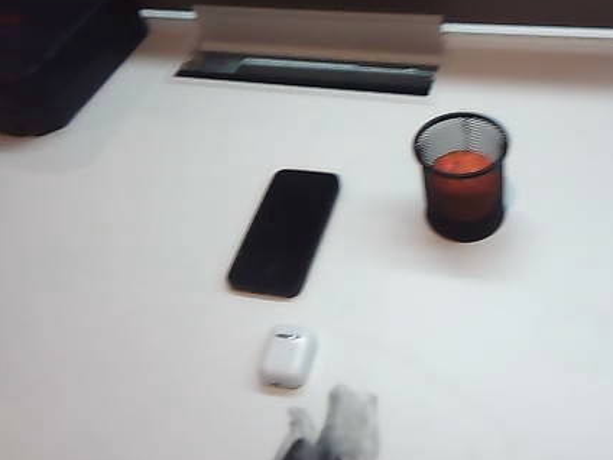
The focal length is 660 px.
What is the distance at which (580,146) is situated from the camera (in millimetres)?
702

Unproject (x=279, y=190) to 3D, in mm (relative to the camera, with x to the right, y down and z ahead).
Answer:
(-30, -45, 742)

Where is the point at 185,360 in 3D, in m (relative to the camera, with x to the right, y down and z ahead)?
(-0.111, 0.121, 0.633)

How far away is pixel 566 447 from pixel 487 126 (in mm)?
295

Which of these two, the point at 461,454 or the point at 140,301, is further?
the point at 140,301

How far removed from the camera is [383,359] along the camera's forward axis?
58.6 centimetres

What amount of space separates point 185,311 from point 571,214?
0.398 m

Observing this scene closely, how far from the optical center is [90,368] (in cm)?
65.3

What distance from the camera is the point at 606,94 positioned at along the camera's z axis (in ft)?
2.456

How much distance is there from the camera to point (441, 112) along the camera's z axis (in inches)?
31.16

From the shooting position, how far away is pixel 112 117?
924 millimetres

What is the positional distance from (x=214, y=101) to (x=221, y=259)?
0.930ft

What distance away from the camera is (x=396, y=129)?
2.579ft

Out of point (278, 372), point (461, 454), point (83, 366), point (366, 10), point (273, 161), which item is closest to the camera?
point (461, 454)

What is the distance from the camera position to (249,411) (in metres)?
0.584

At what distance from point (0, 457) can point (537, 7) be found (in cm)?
75.8

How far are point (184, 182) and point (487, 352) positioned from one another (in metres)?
0.417

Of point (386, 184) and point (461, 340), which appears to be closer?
point (461, 340)

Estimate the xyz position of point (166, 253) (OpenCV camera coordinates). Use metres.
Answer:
(-0.149, 0.025, 0.731)

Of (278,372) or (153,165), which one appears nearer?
(278,372)

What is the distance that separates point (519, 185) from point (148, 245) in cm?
40.9

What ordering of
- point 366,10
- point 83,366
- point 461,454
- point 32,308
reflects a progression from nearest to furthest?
point 461,454, point 83,366, point 32,308, point 366,10

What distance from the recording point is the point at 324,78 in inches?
34.86
